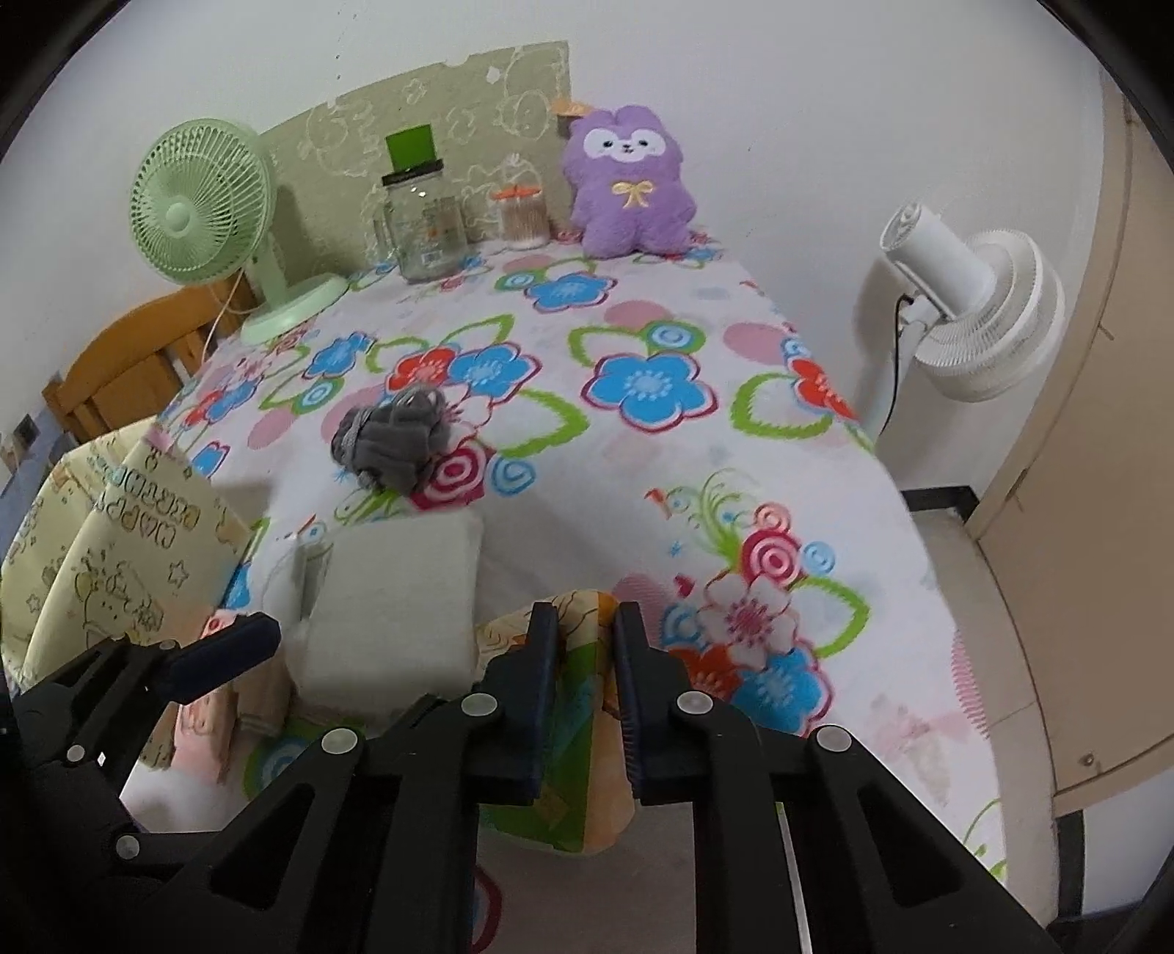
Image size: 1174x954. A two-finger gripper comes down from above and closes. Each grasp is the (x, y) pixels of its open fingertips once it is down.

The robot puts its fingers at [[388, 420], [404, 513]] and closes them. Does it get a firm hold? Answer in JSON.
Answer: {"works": true}

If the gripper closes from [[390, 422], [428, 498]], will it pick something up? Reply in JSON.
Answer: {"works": true}

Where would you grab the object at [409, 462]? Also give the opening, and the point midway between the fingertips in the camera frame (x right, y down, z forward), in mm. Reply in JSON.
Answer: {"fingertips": [[373, 506], [469, 405]], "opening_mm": 86, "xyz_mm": [-88, -29, 238]}

